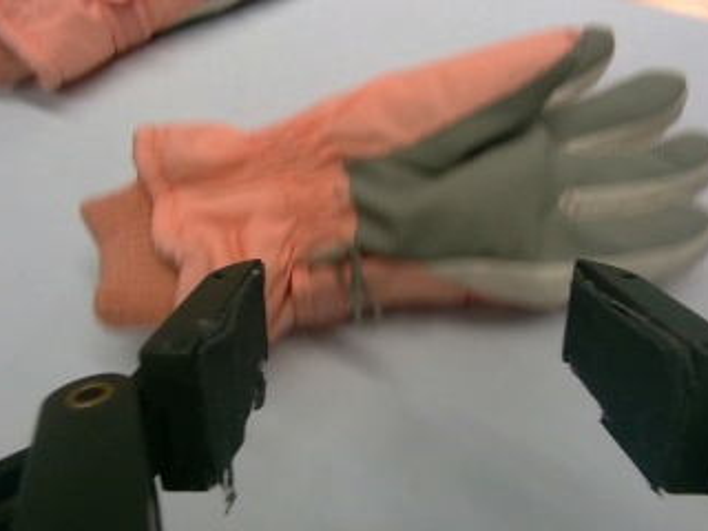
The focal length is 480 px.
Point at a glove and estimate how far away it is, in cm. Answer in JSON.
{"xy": [430, 193], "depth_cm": 15.4}
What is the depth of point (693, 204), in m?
0.17
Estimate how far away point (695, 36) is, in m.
0.27
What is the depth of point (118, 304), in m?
0.15
